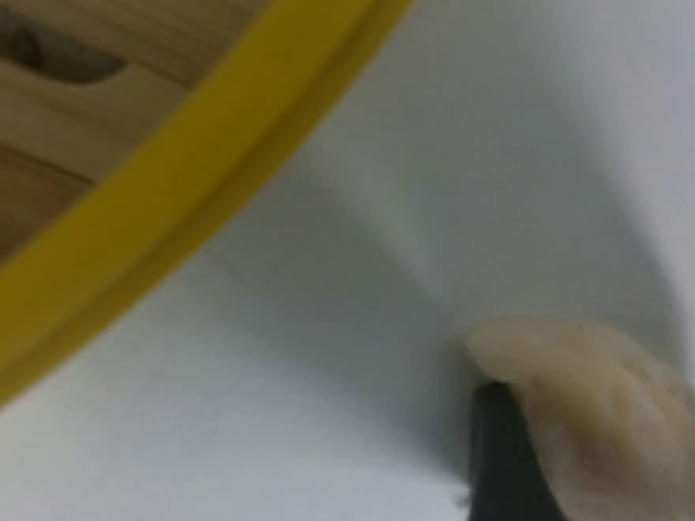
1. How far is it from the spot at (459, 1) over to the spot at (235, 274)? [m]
0.055 meters.
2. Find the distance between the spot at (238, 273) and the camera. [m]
0.112 meters.
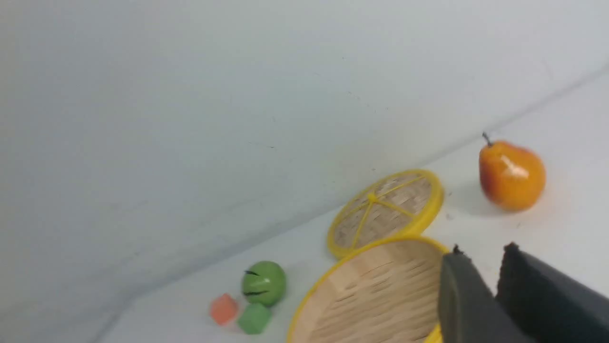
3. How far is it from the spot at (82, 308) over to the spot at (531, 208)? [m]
1.210 meters.
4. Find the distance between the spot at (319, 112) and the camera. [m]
0.818 meters.
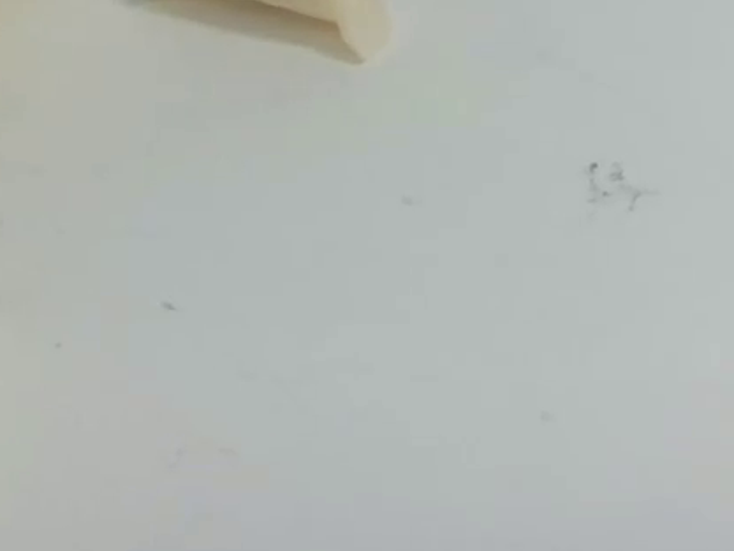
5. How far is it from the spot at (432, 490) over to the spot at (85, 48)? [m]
0.148 meters.
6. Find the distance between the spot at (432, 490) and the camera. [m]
0.271 meters.
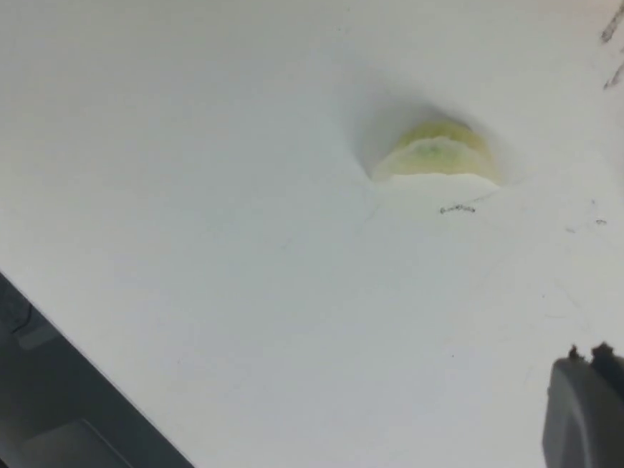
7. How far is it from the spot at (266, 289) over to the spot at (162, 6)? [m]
0.161 meters.
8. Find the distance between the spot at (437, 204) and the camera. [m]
0.308 meters.
